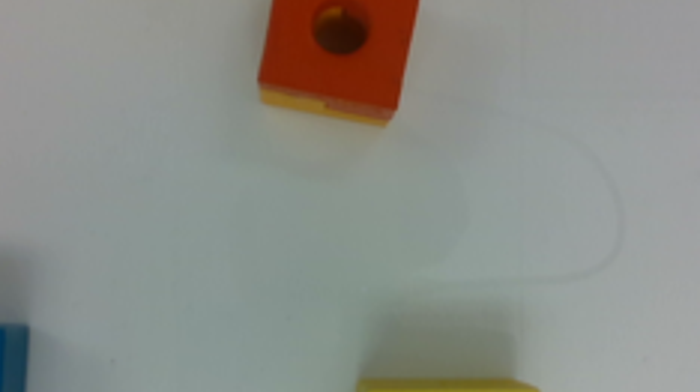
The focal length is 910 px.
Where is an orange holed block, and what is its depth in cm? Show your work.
Position in the image: (345, 7)
Endpoints: (269, 20), (407, 47)
Size in the image = √((407 - 269)² + (47 - 20)²) = 141 px
Real size ≈ 3.9 cm
Depth = focal length · real size / size in the image = 910 · 3.9 / 141 = 25.2 cm
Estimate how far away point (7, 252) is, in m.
0.285
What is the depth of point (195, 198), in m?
0.287
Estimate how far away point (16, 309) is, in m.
0.286
